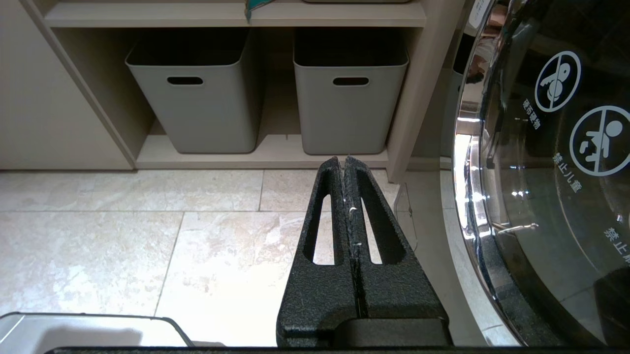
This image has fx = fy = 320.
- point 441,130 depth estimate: 536 millimeters.
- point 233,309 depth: 704 millimeters.
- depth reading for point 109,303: 710 millimeters.
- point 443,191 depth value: 483 millimeters.
